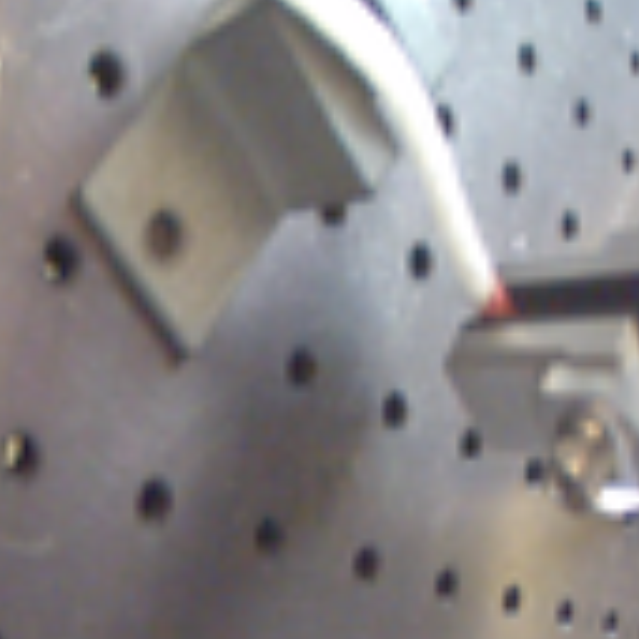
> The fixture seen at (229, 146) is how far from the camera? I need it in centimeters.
13.6 centimeters
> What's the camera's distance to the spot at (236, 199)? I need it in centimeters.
13.7 centimeters
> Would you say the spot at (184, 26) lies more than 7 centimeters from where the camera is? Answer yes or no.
yes
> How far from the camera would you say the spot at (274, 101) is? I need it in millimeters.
125 millimeters
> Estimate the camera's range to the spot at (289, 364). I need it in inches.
6.3 inches
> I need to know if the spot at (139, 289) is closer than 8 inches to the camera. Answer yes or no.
yes
